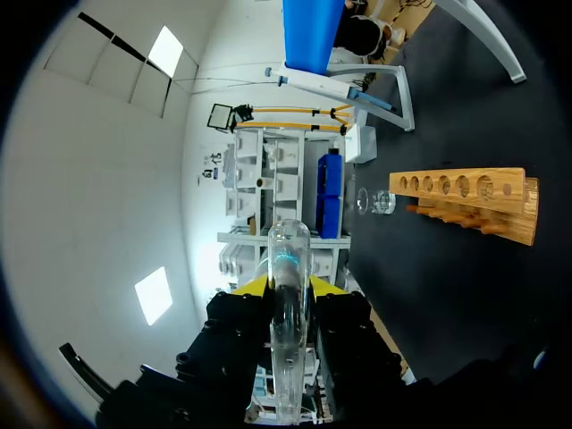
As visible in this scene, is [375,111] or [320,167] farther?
[320,167]

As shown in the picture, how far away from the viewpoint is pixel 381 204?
0.41 m

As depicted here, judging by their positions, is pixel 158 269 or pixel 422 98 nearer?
pixel 422 98

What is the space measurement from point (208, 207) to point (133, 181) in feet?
3.81

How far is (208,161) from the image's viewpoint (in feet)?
7.78

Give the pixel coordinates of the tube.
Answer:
(288, 357)

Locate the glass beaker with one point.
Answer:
(374, 200)

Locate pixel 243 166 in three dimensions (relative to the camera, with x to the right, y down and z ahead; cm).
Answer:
(-47.9, -43.5, 188.6)

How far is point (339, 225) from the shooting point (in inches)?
73.31

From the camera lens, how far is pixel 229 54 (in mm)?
2131

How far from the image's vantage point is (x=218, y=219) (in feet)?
8.12

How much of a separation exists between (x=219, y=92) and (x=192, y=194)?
154.2cm

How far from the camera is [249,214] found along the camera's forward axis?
2006 mm

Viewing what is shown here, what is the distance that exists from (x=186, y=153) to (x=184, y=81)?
1.11 metres

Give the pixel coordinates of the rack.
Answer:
(466, 200)

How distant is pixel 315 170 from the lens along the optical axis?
2.38 metres

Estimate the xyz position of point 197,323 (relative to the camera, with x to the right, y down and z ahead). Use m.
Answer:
(-1.705, 2.127, 2.725)

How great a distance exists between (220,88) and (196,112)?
0.50m

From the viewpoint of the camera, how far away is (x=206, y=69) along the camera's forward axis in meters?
2.17

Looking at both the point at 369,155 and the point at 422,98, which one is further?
the point at 369,155
